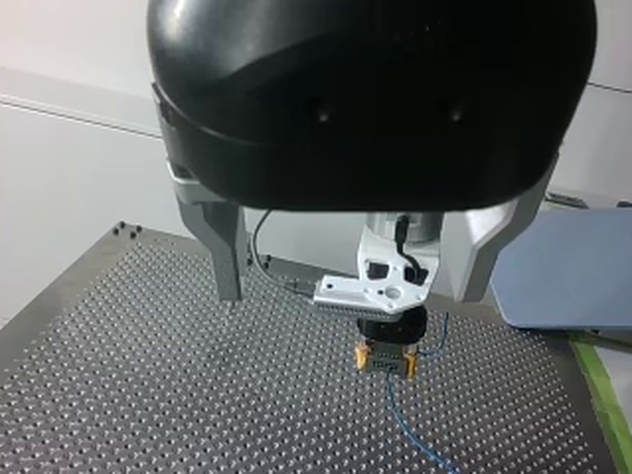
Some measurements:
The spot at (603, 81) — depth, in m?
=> 1.248
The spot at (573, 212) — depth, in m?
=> 1.221
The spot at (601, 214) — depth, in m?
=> 1.213
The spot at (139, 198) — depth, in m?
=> 1.436
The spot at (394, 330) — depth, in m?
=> 0.616
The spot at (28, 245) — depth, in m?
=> 1.543
